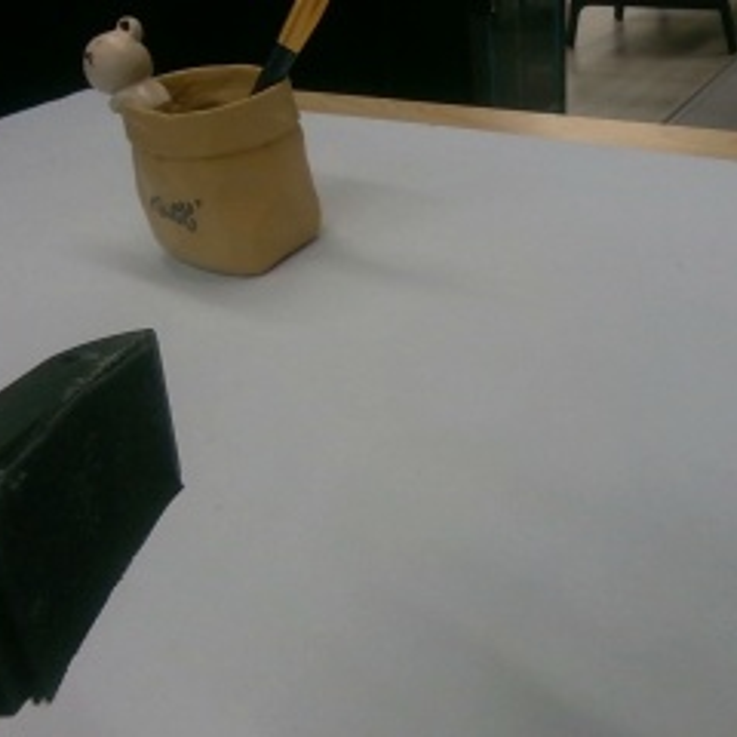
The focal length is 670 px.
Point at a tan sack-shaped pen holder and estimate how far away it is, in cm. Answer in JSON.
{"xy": [219, 158], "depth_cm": 27.8}
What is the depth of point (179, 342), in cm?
27.5
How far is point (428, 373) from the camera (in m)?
0.242
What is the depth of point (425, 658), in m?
0.157
